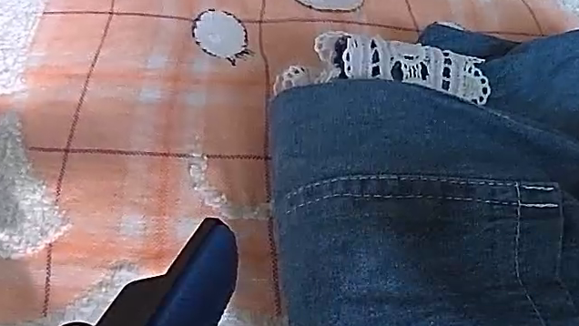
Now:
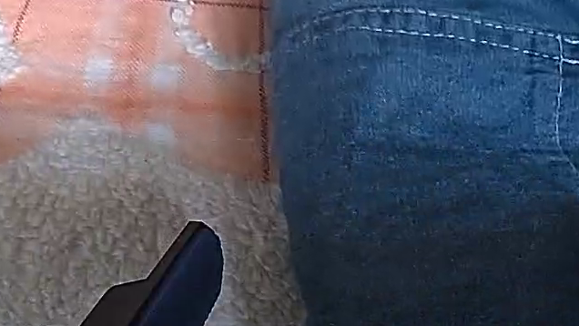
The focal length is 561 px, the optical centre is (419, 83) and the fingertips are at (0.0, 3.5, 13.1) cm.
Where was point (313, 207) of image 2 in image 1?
out of view
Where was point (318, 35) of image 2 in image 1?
[310, 200]
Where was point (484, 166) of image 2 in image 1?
[448, 309]
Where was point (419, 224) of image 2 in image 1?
out of view
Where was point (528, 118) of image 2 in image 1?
[490, 259]
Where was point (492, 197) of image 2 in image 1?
out of view
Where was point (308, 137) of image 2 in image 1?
[305, 292]
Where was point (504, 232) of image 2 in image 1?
out of view
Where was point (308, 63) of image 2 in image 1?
[303, 226]
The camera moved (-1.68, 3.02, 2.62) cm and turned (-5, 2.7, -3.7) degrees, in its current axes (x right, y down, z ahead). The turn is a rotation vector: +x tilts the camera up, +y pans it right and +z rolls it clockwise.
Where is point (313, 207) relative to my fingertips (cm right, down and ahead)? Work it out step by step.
Same point in image 1: out of view, so can't triangulate
Depth by eye ≈ 11.7 cm
Right of the camera = (x − centre x) × depth / focal length = (313 − 419) × 11.7 / 561 = -2.2 cm
Down from the camera = (y − centre y) × depth / focal length = (207 − 83) × 11.7 / 561 = 2.6 cm
Offset = (right, down, depth) − fingertips = (-2.2, 2.6, 11.7) − (0.0, 3.5, 13.1) = (-2.2, -0.9, -1.4) cm
Between the fingers? maybe
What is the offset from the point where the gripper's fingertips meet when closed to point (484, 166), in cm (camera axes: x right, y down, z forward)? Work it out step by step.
Same point in image 1: (448, 309)
Lens distortion: too large to triangulate
Depth by eye ≈ 12.0 cm
Right of the camera = (x − centre x) × depth / focal length = (484 − 419) × 12.0 / 561 = 1.4 cm
Down from the camera = (y − centre y) × depth / focal length = (166 − 83) × 12.0 / 561 = 1.8 cm
Offset = (right, down, depth) − fingertips = (1.4, 1.8, 12.0) − (0.0, 3.5, 13.1) = (1.4, -1.7, -1.1) cm
Between the fingers? no
